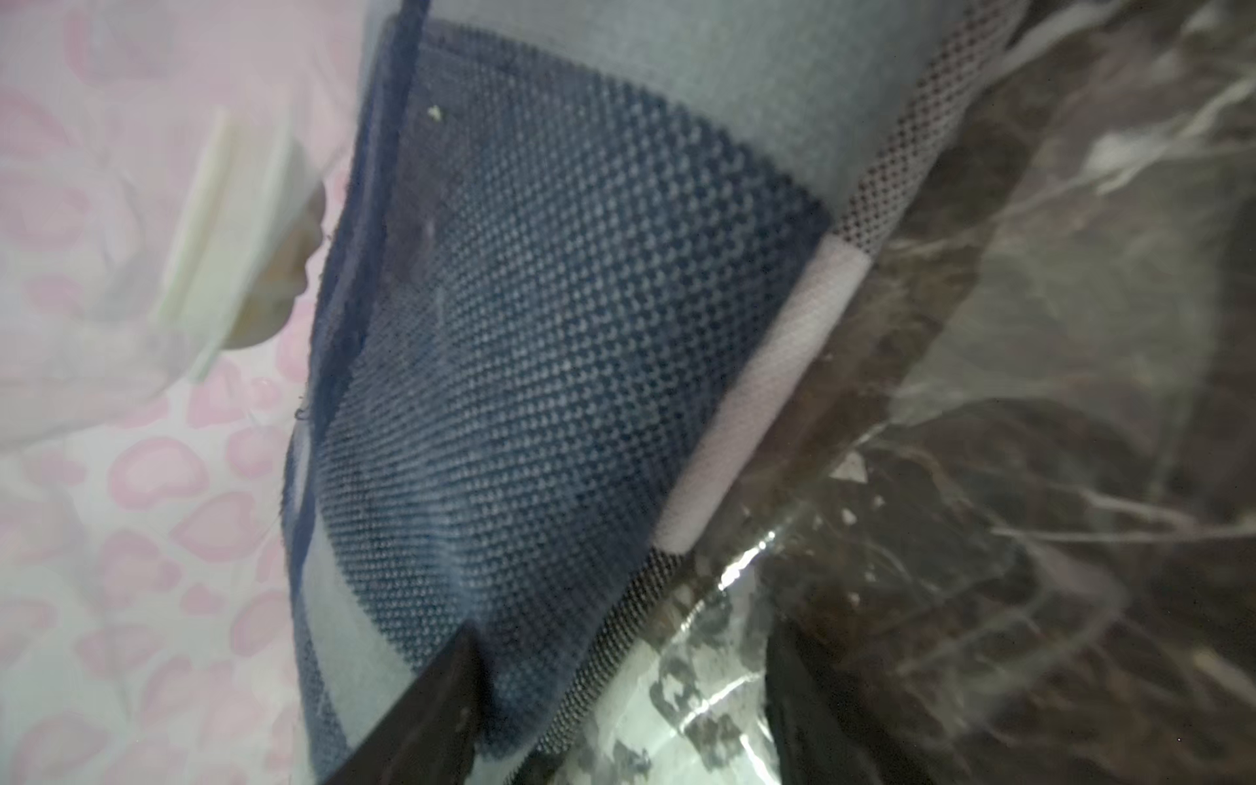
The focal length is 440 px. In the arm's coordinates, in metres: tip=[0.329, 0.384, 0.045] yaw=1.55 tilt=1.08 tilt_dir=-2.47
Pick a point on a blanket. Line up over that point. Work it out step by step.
Blanket: pixel (558, 372)
Where the gripper would land: (625, 644)
Gap right in the picture ≈ 0.027 m, after correcting for the viewing angle (in raw pixels, the point is left of the landing spot)
Gap up in the picture ≈ 0.043 m
Picture right, in the arm's axes = (cos(yaw), sin(yaw)) = (cos(1.55), sin(1.55)) = (0.021, 1.000)
Picture up, in the arm's axes = (-sin(yaw), cos(yaw)) = (-1.000, 0.021)
Move = gap right × picture right + gap up × picture up = 0.027 × (0.021, 1.000) + 0.043 × (-1.000, 0.021) = (-0.042, 0.028) m
Goal = tip + move = (0.329, 0.384) + (-0.042, 0.028) = (0.287, 0.412) m
Distance to move = √((-0.042)² + 0.028²) = 0.050 m
Lined up to begin with (within 0.02 m)? 0.050 ≥ 0.02, so no
